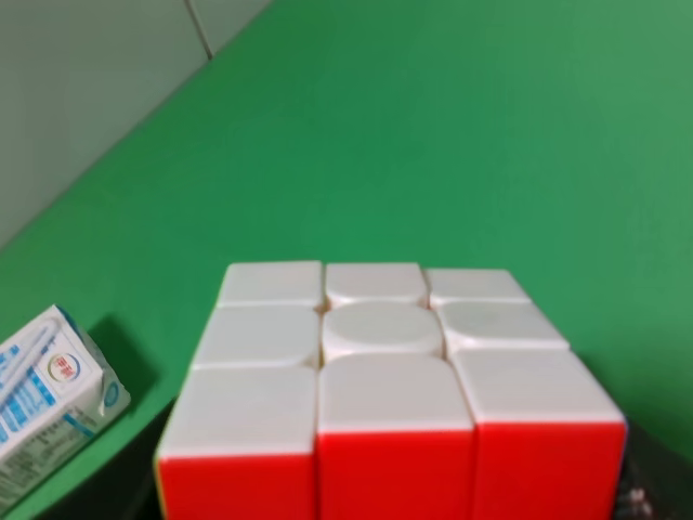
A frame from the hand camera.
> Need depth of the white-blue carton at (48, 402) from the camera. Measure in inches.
13.6 inches.
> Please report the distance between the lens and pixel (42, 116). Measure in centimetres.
44.9 centimetres.
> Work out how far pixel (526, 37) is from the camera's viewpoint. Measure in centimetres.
47.3 centimetres.
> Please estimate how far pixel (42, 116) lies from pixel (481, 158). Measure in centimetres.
29.5 centimetres.
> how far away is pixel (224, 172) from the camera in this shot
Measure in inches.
18.4 inches.
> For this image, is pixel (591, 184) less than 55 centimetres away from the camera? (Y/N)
Y.
